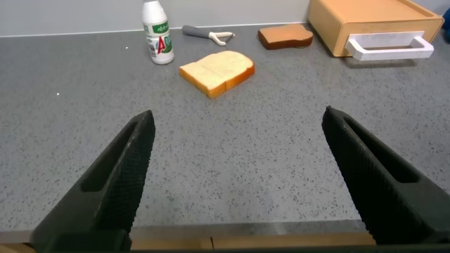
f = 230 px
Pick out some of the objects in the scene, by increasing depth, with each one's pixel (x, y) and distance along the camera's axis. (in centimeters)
1. white bread slice: [215, 74]; 43.4 cm
2. white plastic bottle: [155, 20]; 43.9 cm
3. wooden drawer box: [334, 21]; 48.1 cm
4. brown bread slice: [290, 35]; 53.4 cm

